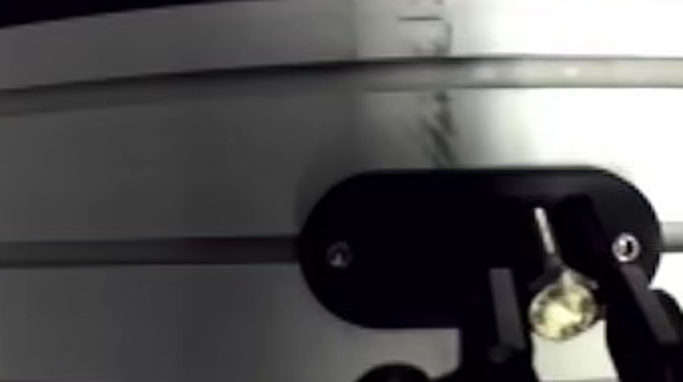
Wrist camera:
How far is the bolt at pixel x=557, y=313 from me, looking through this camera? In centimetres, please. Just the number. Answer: 17.1
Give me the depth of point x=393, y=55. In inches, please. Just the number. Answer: 8.5
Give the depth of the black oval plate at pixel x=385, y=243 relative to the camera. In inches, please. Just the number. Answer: 8.5
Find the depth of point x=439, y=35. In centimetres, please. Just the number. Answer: 21.4
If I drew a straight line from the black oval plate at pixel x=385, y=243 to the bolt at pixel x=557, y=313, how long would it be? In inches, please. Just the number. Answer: 2.3
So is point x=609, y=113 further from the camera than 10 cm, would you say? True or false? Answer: true
